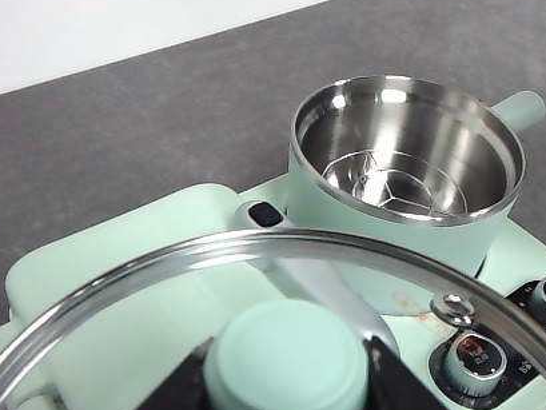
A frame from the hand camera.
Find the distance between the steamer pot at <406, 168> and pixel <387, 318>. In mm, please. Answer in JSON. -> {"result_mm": 126}
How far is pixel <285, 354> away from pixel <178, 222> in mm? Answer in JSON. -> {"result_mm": 319}
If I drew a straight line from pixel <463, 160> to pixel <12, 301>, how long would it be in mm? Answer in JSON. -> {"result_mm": 319}
